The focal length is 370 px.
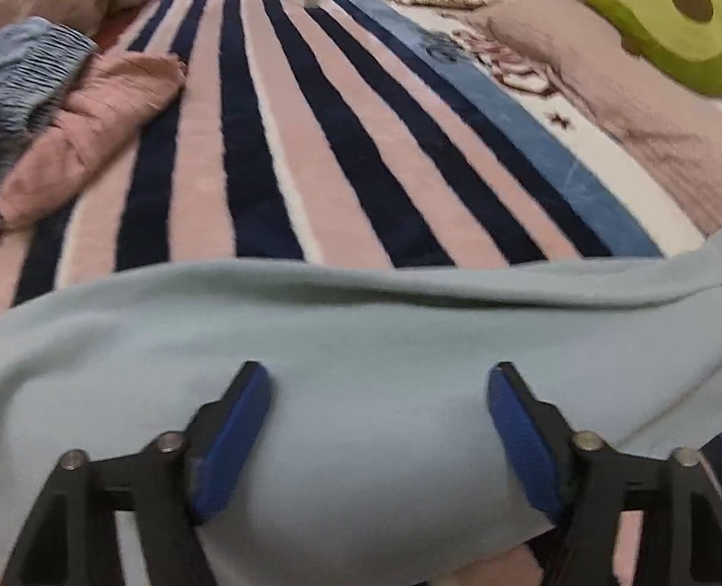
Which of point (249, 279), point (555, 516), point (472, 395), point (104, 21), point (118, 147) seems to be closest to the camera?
point (555, 516)

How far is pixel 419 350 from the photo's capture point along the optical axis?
147 mm

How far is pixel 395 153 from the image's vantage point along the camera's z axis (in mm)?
245

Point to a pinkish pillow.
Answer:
(612,84)

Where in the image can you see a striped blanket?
[284,121]

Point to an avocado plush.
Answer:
(666, 13)

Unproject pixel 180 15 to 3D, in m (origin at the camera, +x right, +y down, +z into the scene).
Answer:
(-0.316, -0.461, 0.443)

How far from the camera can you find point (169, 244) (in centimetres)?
17.4

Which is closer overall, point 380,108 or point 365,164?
point 365,164

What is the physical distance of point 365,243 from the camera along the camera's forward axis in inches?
7.50

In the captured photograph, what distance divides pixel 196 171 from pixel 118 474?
194 mm

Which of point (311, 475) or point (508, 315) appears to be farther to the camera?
point (508, 315)

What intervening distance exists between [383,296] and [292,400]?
0.202 ft

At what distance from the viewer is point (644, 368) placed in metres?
0.141

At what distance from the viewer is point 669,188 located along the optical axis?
0.905ft

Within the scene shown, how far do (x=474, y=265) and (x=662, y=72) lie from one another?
0.544 meters

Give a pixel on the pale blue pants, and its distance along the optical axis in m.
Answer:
(356, 376), 0.137 m

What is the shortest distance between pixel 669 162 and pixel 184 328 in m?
0.442

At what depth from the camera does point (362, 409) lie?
0.415ft

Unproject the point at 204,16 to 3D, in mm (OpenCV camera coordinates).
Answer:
(-264, -443, 440)

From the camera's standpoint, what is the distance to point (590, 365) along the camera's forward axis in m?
0.143
